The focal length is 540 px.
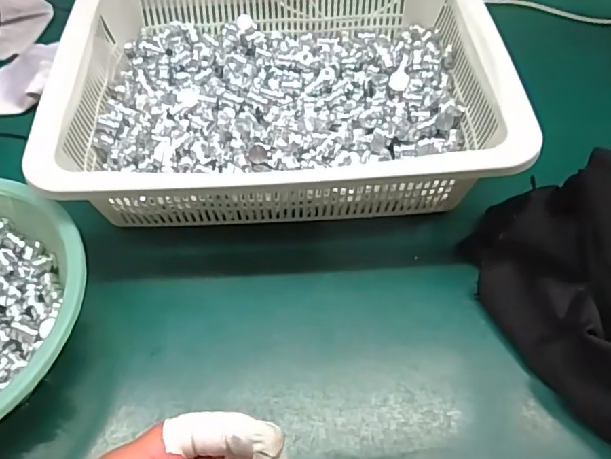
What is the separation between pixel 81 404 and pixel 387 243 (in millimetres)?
243

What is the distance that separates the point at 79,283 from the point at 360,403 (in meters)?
0.184

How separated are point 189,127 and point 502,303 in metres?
0.253

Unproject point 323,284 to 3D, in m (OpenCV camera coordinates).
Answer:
(0.012, 0.038, 0.382)

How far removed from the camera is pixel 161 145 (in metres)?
0.382

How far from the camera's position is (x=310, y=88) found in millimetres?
447

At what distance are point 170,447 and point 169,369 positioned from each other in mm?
109

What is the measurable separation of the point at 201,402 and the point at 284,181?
0.151m

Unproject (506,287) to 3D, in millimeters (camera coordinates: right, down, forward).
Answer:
(130, 38, 366)

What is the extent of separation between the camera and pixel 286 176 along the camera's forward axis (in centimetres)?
35.9

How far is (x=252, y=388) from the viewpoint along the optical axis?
0.345m

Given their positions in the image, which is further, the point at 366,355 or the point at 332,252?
the point at 332,252

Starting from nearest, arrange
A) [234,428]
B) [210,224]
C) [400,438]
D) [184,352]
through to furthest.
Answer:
[234,428] < [400,438] < [184,352] < [210,224]

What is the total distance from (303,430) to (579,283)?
196 mm

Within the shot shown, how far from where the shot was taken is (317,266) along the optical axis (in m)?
0.388

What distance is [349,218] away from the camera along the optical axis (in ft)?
1.339

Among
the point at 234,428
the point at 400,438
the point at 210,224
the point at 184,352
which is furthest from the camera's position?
the point at 210,224

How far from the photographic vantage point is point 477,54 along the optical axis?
15.89 inches

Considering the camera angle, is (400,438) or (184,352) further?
(184,352)

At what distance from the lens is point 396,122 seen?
41.9cm

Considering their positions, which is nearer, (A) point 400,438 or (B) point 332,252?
(A) point 400,438

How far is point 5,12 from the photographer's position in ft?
1.866

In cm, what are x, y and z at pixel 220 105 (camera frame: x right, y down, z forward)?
(-6.8, -9.9, 42.2)
